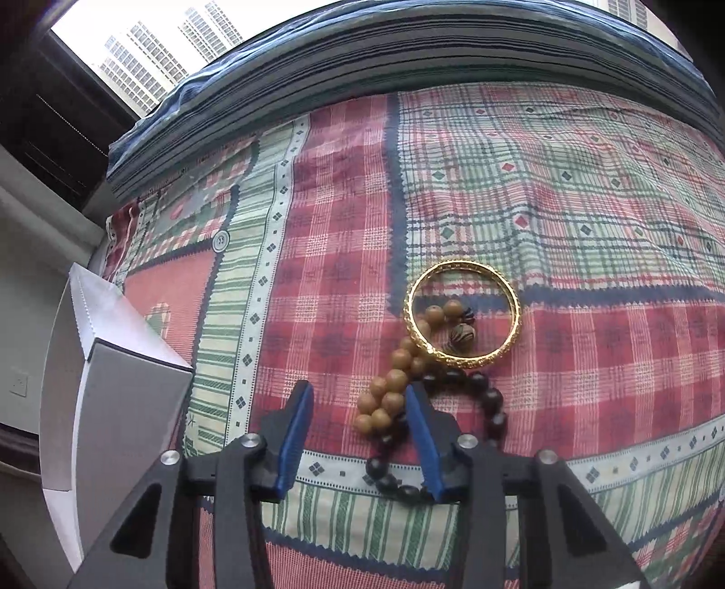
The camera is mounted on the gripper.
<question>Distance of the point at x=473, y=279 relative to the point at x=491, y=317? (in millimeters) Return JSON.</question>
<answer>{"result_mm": 26}</answer>
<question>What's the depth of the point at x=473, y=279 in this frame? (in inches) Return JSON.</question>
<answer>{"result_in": 6.1}</answer>
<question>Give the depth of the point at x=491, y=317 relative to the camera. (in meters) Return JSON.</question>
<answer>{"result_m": 0.143}</answer>
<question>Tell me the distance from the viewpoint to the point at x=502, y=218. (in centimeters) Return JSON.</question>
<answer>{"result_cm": 15.7}</answer>
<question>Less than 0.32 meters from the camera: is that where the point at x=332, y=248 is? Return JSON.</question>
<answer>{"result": true}</answer>
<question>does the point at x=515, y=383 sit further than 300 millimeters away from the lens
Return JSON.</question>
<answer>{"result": false}</answer>
